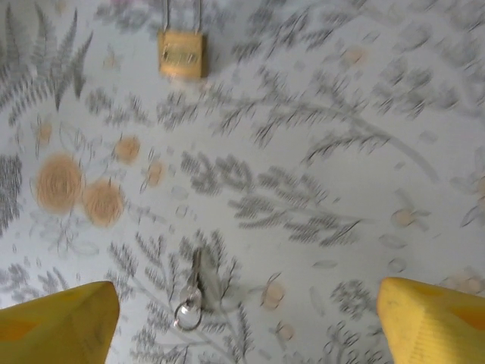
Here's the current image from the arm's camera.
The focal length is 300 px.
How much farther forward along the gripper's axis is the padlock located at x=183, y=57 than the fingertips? 116 millimeters
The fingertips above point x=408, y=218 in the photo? no
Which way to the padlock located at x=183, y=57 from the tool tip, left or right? left
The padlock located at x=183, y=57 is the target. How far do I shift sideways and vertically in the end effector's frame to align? left 36 millimeters, up 65 millimeters
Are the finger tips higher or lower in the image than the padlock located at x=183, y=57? lower
